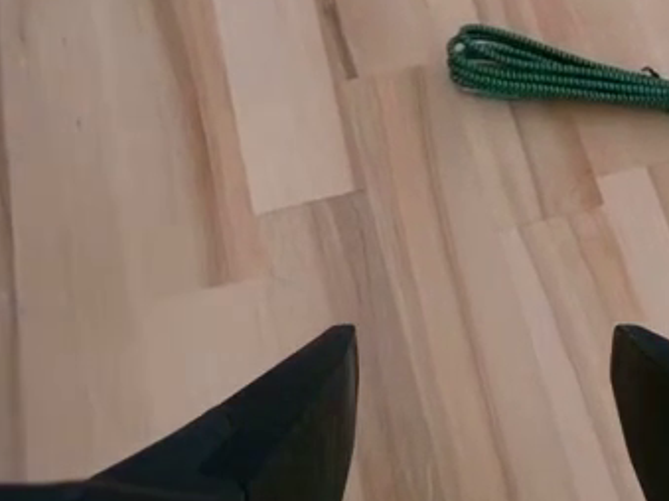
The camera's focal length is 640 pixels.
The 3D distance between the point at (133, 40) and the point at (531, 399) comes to 227 millimeters.
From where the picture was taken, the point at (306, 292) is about 251 millimeters away.
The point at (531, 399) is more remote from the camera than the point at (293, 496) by 157 millimeters.
